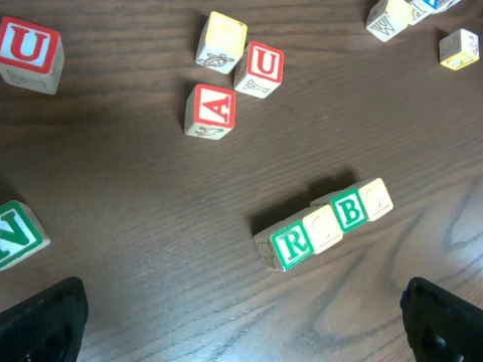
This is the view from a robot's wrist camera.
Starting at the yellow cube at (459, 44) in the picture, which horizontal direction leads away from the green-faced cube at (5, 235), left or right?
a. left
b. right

b

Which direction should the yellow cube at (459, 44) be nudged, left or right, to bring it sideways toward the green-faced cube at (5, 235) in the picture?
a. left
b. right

a

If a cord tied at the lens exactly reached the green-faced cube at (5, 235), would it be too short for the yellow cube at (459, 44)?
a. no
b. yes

b

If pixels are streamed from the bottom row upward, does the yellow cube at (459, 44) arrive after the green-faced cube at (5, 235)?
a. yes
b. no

a

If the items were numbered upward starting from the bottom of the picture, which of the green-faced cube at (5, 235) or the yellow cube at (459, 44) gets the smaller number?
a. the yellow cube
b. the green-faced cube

b

